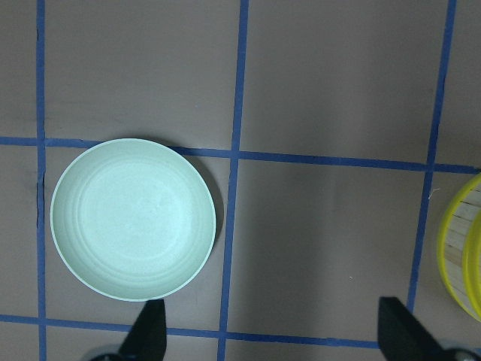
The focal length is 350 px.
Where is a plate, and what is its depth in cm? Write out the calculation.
Pixel: (132, 213)
Endpoints: (50, 219), (215, 219)
Span in pixels = 215 - 50 = 165 px
Physical span ~ 20.1 cm
Distance = focal length * physical span / span in pixels = 350 * 20.1 / 165 = 42.6 cm
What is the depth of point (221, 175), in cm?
43.8
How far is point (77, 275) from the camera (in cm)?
43.0
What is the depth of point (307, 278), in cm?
45.4
